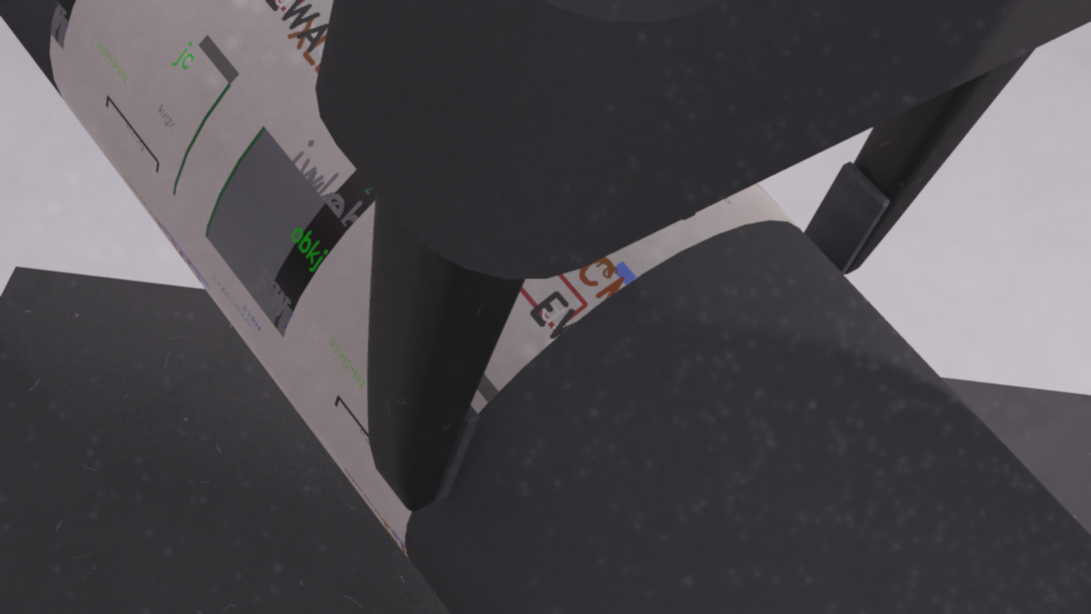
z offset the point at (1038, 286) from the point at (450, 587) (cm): 144
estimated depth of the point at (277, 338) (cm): 28
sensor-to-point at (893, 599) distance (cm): 23
